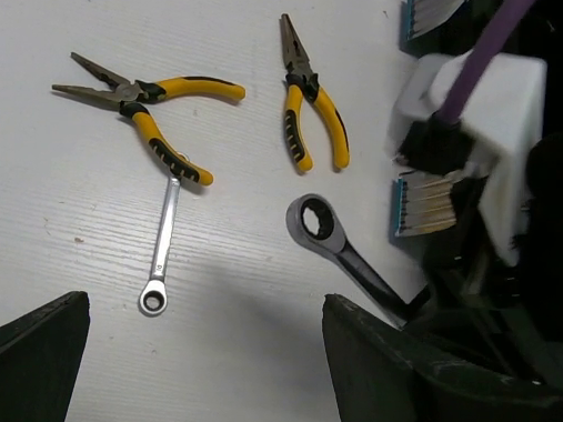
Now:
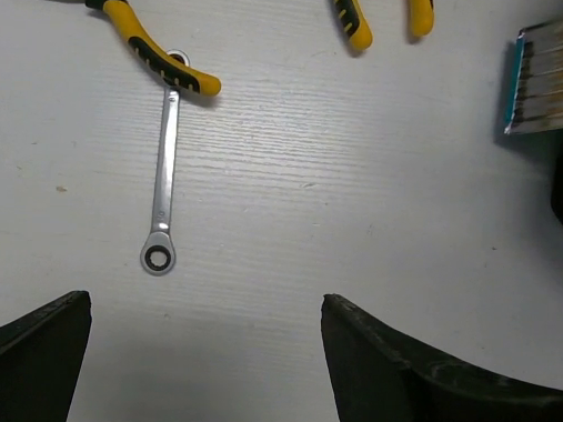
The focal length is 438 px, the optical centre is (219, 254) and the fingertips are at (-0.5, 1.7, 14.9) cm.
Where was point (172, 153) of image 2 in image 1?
[171, 223]
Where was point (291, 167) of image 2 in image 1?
[256, 243]
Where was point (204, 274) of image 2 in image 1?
[188, 319]
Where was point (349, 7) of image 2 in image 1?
[297, 143]
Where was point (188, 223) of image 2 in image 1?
[178, 278]
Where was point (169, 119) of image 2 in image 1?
[170, 198]
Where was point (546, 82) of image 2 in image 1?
[417, 206]
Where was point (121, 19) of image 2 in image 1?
[146, 125]
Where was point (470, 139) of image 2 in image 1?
[374, 238]
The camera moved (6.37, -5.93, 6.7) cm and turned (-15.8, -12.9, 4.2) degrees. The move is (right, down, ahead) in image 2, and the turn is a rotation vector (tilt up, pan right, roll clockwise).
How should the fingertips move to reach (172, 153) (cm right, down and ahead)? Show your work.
Same point in image 1: (171, 223)
Lens distortion: small
Without the rotation = (171, 223) rotated by (15.8, 12.9, -4.2) degrees = (264, 96)
Shift in x = 264 − 172 = 92 px
Pixels from centre = 264 − 219 = 45 px
Depth = (focal length × move right − pixels from centre × move ahead) ÷ shift = (438 × 6.37 − 45 × 6.7) ÷ 92 = (2790.06 − 301.5) ÷ 92 = 2488.56 ÷ 92 = 27.0 cm
Right of the camera = (x − centre x) × depth ÷ focal length = (172 − 219) × 27.0 ÷ 438 = -2.9 cm
Down from the camera = (y − centre y) × depth ÷ focal length = (153 − 254) × 27.0 ÷ 438 = -6.2 cm
From the fingertips = (right, down, depth) − fingertips = (-2.9, -6.2, 27.0) − (-0.5, 1.7, 14.9) = (-2.4, -7.9, 12.1) cm
Between the fingers? no
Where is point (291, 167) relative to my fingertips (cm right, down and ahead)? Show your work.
Same point in image 1: (256, 243)
Lens distortion: small
Without the rotation = (256, 243) rotated by (15.8, 12.9, -4.2) degrees = (358, 107)
Shift in x = 358 − 291 = 67 px
Pixels from centre = 358 − 219 = 139 px
Depth = (focal length × move right − pixels from centre × move ahead) ÷ shift = (438 × 6.37 − 139 × 6.7) ÷ 67 = (2790.06 − 931.3) ÷ 67 = 1858.76 ÷ 67 = 27.7 cm
Right of the camera = (x − centre x) × depth ÷ focal length = (291 − 219) × 27.7 ÷ 438 = 4.6 cm
Down from the camera = (y − centre y) × depth ÷ focal length = (167 − 254) × 27.7 ÷ 438 = -5.5 cm
From the fingertips = (right, down, depth) − fingertips = (4.6, -5.5, 27.7) − (-0.5, 1.7, 14.9) = (5.1, -7.2, 12.8) cm
Between the fingers? no
